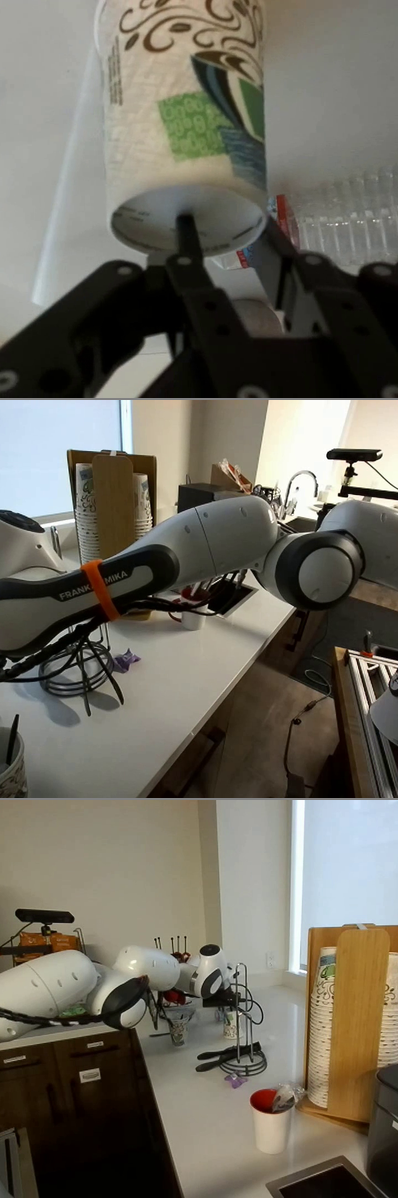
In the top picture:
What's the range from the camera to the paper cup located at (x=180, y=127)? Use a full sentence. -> Relative to the camera, the paper cup located at (x=180, y=127) sits at a depth of 13.9 centimetres.
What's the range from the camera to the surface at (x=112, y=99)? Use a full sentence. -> Relative to the camera, the surface at (x=112, y=99) sits at a depth of 15.2 centimetres.
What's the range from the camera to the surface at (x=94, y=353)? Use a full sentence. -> Relative to the camera, the surface at (x=94, y=353) sits at a depth of 9.9 centimetres.
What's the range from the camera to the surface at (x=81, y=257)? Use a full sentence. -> Relative to the camera, the surface at (x=81, y=257) sits at a depth of 44.9 centimetres.
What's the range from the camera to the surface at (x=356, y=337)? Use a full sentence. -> Relative to the camera, the surface at (x=356, y=337) sits at a depth of 9.1 centimetres.
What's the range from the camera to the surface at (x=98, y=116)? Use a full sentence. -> Relative to the camera, the surface at (x=98, y=116) sits at a depth of 26.2 centimetres.
